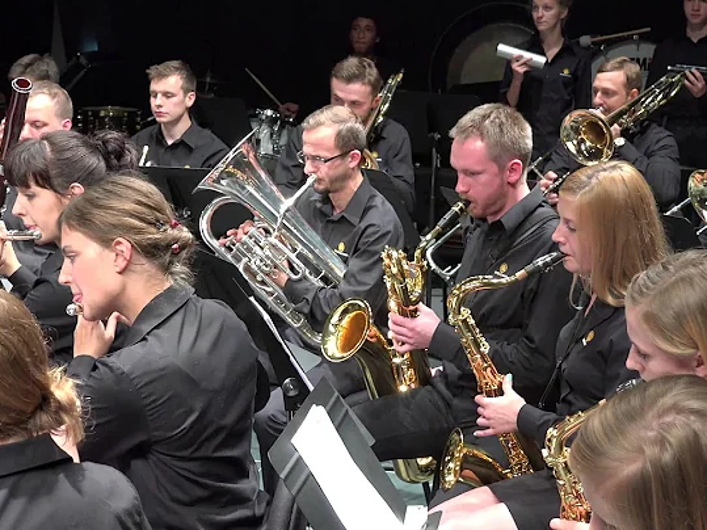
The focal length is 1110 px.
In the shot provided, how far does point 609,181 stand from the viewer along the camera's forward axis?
3069 mm

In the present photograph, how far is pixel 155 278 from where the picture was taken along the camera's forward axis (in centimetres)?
275

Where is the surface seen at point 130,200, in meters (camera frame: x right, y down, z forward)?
(-0.56, -0.16, 2.78)

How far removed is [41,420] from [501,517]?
134cm

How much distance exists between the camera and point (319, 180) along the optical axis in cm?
466

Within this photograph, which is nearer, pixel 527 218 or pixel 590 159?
pixel 527 218

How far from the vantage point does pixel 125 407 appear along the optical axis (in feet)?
8.01

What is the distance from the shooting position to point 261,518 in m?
2.73

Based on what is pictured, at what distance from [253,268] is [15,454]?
2.47 metres

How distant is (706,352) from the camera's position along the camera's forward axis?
92.1 inches

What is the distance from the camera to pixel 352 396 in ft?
13.5

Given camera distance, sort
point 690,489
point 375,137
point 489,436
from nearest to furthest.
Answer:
point 690,489
point 489,436
point 375,137

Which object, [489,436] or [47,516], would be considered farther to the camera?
[489,436]

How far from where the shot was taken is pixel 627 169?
123 inches

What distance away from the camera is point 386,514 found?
218cm

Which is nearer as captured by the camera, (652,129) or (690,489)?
(690,489)

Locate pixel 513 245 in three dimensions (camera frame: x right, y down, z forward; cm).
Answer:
(54, -6, 376)

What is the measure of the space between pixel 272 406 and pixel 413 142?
3.61m

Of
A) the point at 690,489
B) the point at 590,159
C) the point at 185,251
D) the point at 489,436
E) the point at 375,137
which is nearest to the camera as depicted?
the point at 690,489

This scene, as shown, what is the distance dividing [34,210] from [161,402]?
4.29 feet

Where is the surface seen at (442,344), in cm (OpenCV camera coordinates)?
(29, 26, 361)

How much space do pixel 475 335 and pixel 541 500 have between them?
2.47 ft

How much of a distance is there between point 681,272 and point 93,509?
1.34m
